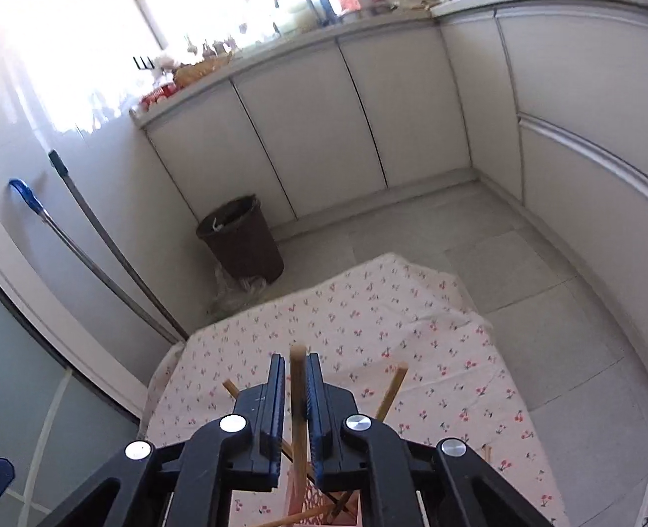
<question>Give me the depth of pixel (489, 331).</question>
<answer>43.3 cm</answer>
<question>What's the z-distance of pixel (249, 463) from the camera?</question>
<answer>6.0 cm</answer>
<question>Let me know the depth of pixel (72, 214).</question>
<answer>56.3 cm</answer>
